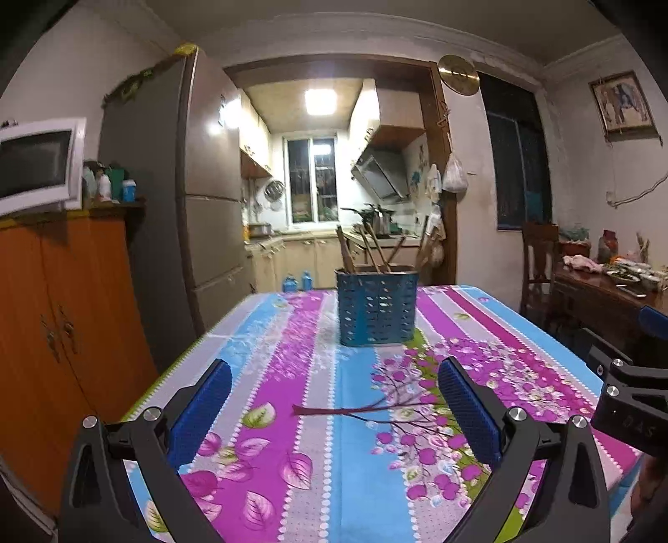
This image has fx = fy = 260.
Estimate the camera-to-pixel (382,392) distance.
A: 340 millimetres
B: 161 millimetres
A
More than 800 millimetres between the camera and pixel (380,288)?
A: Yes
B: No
B
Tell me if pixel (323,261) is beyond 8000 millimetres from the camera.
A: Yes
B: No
B
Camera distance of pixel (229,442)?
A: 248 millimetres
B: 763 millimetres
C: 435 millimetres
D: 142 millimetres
A
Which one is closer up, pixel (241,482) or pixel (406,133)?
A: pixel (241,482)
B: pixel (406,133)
A
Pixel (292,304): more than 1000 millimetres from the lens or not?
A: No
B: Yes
A
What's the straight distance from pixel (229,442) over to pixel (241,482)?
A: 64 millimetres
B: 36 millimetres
A
